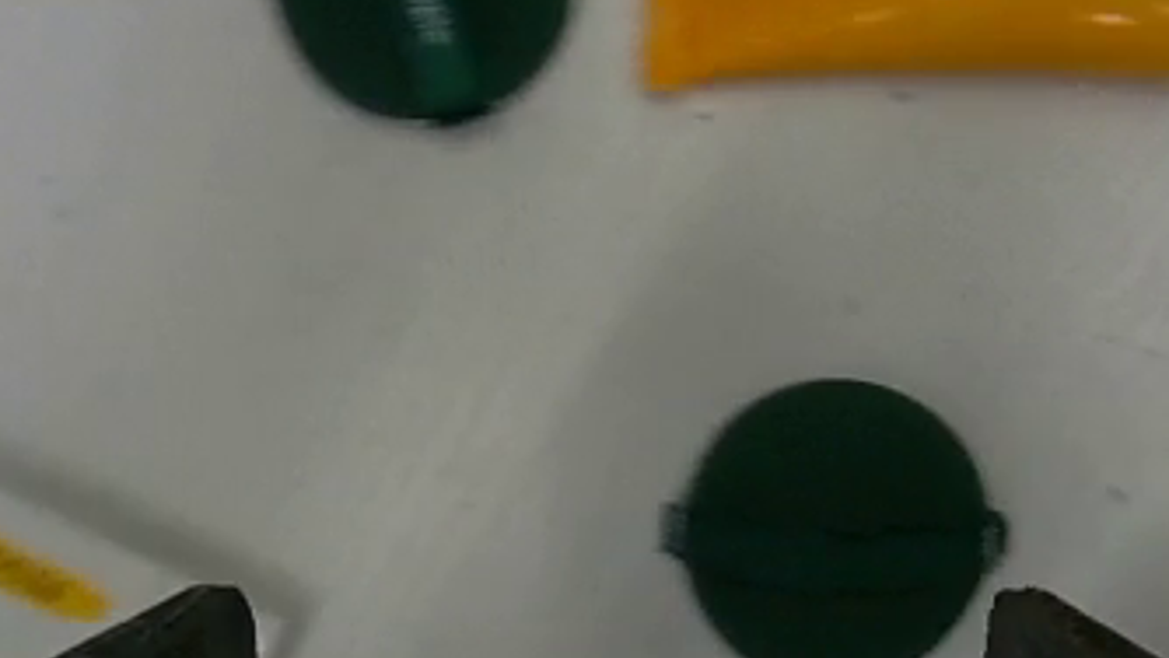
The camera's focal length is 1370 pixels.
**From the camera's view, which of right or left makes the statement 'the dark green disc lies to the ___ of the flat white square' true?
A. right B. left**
A

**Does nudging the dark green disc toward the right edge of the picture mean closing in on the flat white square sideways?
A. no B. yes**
A

